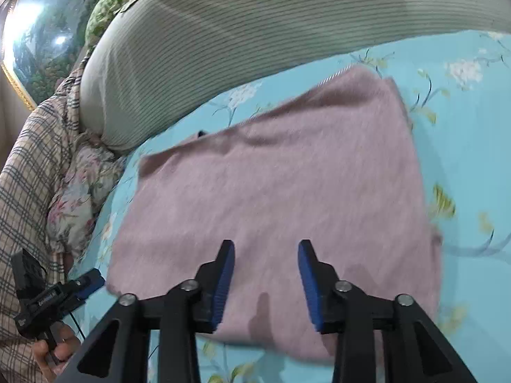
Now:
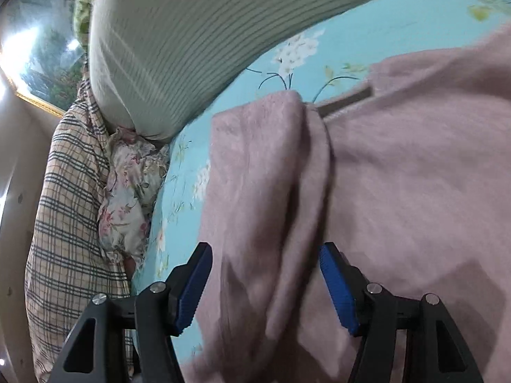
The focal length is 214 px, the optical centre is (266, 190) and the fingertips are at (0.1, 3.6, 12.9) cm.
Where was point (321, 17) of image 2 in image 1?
[263, 75]
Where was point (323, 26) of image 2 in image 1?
[262, 81]
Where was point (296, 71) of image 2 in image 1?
[238, 106]
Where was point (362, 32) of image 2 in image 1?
[282, 86]
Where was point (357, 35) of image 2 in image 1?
[279, 87]
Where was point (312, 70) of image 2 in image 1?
[248, 106]
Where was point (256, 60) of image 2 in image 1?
[215, 97]
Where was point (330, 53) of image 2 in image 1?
[261, 97]
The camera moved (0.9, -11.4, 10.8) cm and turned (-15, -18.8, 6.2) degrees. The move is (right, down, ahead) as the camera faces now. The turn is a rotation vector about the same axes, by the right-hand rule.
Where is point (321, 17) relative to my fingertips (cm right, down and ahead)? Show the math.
Same point in image 1: (263, 75)
Lens distortion: too large to triangulate
Estimated depth ~ 18.5 cm
Right of the camera ~ 6.5 cm
Down from the camera ~ -20.6 cm
From the fingertips = (right, down, depth) - fingertips = (6.5, -20.6, 18.5) - (0.1, 3.6, 12.9) = (6.4, -24.2, 5.6) cm
Between the fingers? no
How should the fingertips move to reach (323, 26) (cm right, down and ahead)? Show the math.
Same point in image 1: (262, 81)
Lens distortion: too large to triangulate
Estimated depth ~ 18.3 cm
Right of the camera ~ 6.5 cm
Down from the camera ~ -18.6 cm
From the fingertips = (right, down, depth) - fingertips = (6.5, -18.6, 18.3) - (0.1, 3.6, 12.9) = (6.4, -22.2, 5.4) cm
Between the fingers? no
